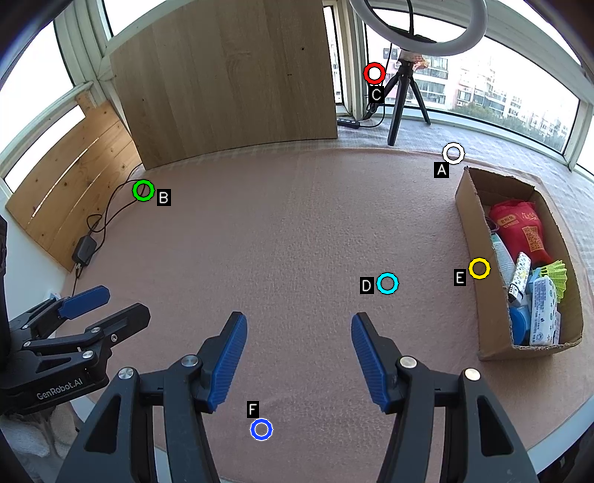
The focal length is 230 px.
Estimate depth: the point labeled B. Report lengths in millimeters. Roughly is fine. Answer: 471 mm
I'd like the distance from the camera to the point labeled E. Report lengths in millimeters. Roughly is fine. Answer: 213 mm
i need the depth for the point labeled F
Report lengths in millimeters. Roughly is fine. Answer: 182 mm
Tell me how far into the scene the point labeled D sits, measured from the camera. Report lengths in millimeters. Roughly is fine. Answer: 250 mm
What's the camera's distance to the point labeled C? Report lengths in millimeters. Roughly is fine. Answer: 397 mm
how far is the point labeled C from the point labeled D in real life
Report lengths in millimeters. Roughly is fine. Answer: 502 mm
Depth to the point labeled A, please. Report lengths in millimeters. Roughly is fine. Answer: 375 mm
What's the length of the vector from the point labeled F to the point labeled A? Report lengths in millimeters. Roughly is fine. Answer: 581 mm
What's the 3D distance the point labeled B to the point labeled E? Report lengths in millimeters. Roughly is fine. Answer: 693 mm
